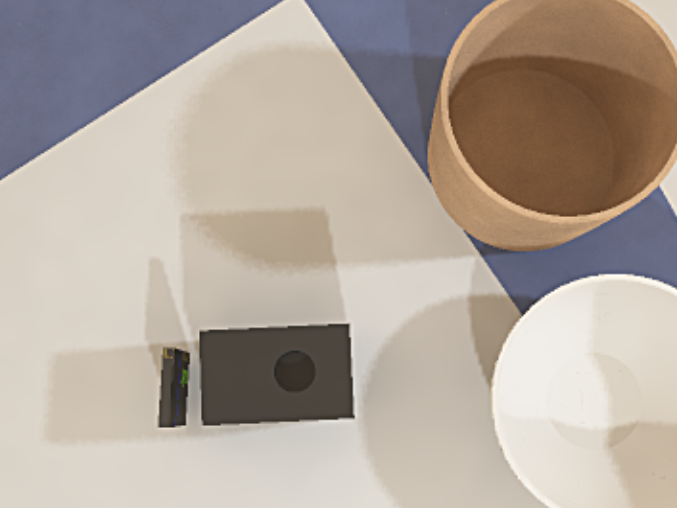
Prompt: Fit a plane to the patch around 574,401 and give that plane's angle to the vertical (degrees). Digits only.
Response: 90

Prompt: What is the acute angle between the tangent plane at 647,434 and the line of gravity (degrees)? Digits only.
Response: 56

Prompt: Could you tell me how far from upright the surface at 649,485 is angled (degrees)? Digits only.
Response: 40

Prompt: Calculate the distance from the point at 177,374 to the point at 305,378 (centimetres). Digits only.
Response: 7.3

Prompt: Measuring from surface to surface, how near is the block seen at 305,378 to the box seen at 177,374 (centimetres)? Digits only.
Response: 1.6

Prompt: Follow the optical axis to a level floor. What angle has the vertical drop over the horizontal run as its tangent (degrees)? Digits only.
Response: 81

